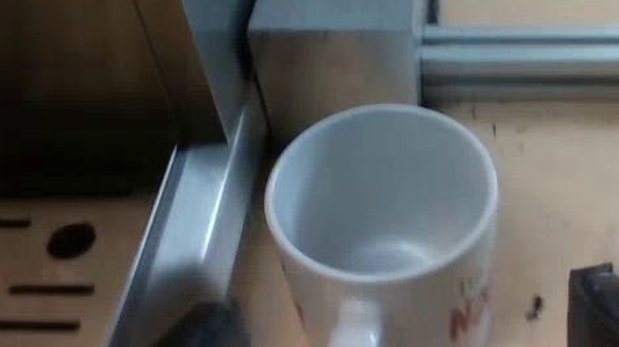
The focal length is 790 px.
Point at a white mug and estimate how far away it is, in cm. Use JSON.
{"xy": [382, 192], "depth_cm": 33.7}
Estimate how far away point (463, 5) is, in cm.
49.5
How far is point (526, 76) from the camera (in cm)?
42.5
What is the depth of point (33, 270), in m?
0.311
